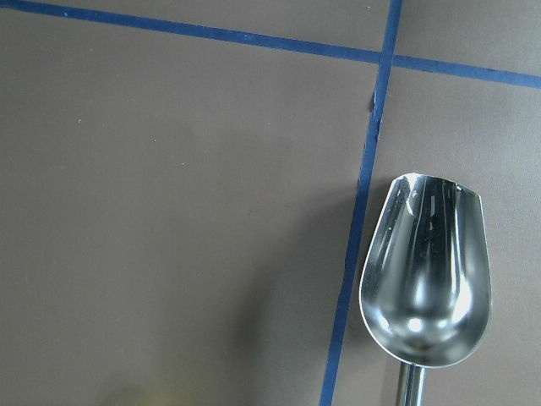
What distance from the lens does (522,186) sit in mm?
326

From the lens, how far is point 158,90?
0.344 metres

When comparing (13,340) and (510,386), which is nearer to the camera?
(510,386)

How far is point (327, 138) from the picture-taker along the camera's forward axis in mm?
335

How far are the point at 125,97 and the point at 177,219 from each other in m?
0.118

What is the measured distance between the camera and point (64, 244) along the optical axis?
34.8 cm

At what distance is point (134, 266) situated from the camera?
0.344 m

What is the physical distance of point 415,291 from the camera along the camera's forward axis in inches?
12.17

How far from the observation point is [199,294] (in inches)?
13.39

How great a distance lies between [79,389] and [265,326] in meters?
0.176

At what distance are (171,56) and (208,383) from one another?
28.8 cm

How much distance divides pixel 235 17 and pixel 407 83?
0.520ft

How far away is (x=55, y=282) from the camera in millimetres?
348

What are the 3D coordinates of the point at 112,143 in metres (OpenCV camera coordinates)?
(-0.141, -0.052, 0.346)

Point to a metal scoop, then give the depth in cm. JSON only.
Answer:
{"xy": [428, 271], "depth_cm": 30.8}

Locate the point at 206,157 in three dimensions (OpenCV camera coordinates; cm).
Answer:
(-5.7, -3.8, 34.1)
